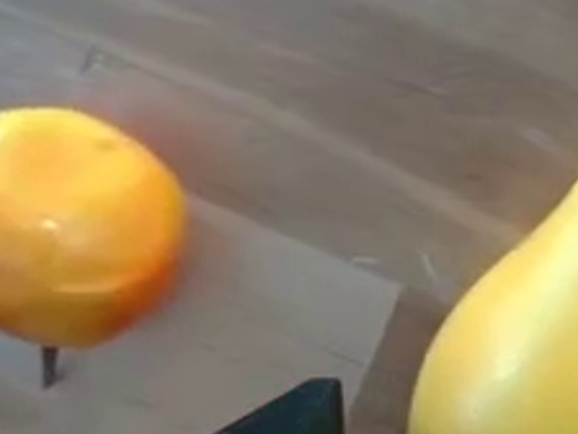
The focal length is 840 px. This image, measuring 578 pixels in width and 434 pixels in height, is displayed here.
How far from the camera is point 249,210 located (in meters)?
0.13

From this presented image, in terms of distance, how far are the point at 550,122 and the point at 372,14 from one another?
28 mm

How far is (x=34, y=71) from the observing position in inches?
5.24

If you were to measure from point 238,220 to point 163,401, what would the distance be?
0.113 ft

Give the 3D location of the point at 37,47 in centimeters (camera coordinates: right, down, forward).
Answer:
(-3.4, -2.3, 13.2)

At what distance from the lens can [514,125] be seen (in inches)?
4.38

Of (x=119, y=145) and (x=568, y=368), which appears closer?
(x=568, y=368)

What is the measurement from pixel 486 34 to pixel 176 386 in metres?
0.07

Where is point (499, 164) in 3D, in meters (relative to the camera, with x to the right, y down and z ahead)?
(0.029, -0.007, 0.113)

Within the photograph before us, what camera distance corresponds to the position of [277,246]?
0.13 metres

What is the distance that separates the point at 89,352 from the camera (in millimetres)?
144

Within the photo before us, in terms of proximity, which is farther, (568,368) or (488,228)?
(488,228)

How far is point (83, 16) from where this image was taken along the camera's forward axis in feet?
0.42

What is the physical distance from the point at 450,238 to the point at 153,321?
49 mm

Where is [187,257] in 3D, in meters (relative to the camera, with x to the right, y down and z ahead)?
(-0.014, 0.006, 0.134)

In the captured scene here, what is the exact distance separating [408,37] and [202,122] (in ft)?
0.11

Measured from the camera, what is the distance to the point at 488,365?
9.1 cm

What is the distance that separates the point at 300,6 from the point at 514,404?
61mm

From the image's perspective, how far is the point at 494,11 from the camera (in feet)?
0.36

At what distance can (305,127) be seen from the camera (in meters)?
0.12

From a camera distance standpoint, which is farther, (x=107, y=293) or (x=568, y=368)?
(x=107, y=293)
